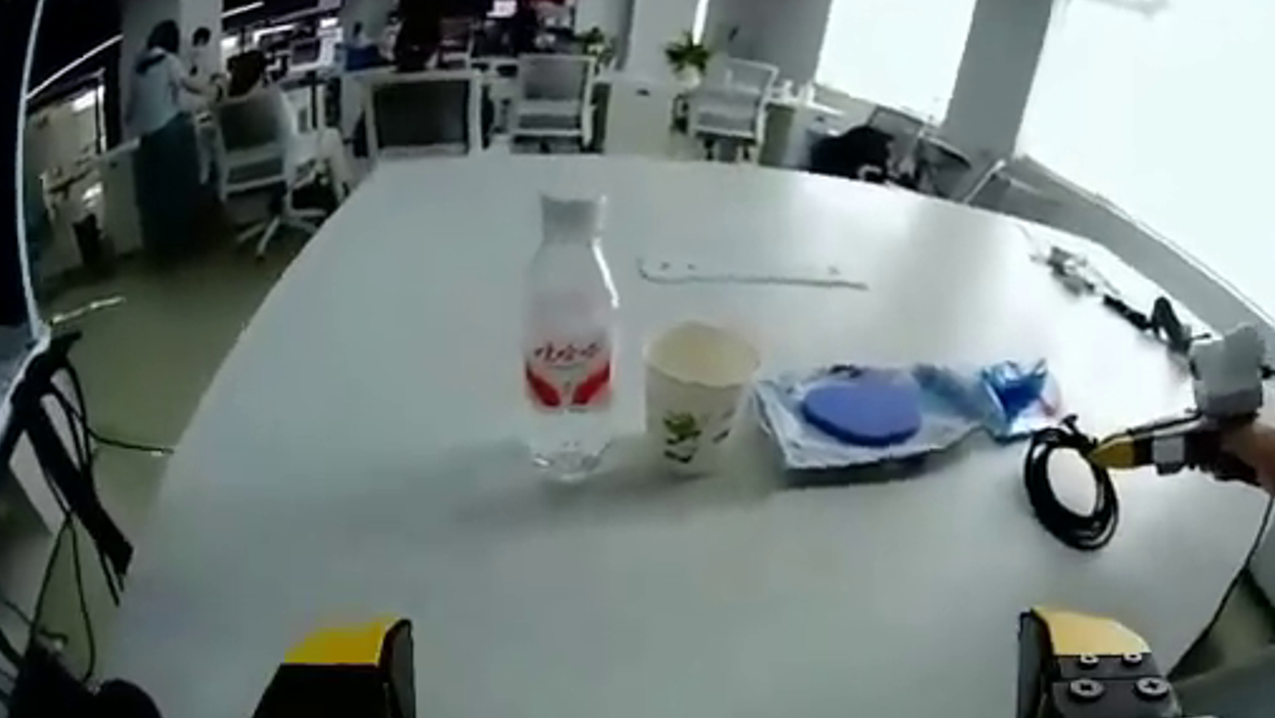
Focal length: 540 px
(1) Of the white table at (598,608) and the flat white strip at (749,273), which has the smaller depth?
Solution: white table
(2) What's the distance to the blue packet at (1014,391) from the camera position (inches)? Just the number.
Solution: 18.2
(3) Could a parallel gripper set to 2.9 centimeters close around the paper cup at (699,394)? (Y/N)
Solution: N
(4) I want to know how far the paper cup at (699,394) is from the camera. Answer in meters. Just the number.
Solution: 0.303
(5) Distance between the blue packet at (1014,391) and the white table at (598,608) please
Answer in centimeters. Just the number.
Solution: 43.2
